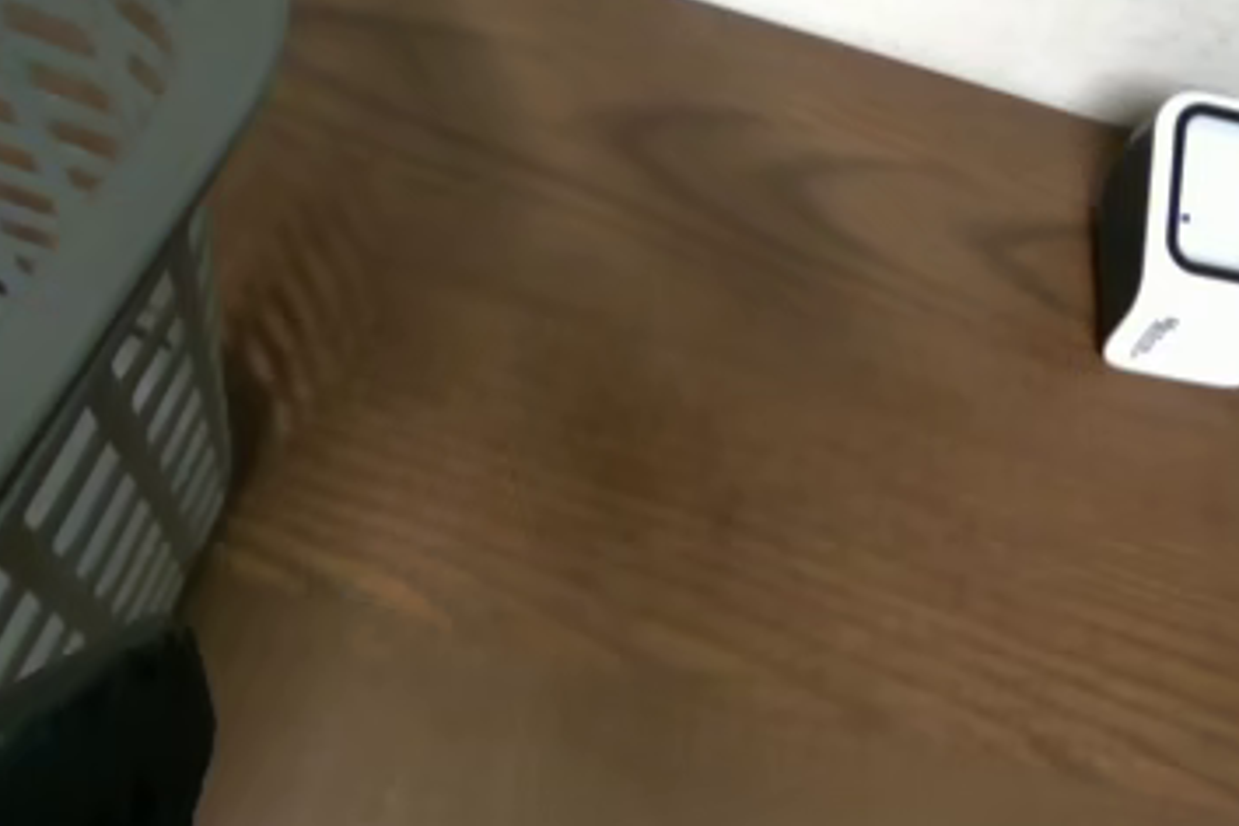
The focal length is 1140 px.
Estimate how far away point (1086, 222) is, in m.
0.610
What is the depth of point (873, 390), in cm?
53.5
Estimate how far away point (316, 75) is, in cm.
55.8
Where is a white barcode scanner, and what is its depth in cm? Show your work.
Pixel: (1209, 204)
Opposite edges: (1195, 381), (1217, 95)
Size in the image = sqrt((1217 - 1195)^2 + (381 - 95)^2) = 287 px
Physical size ≈ 14.0 cm
Depth = focal length * physical size / size in the image = 1140 * 14.0 / 287 = 55.6 cm
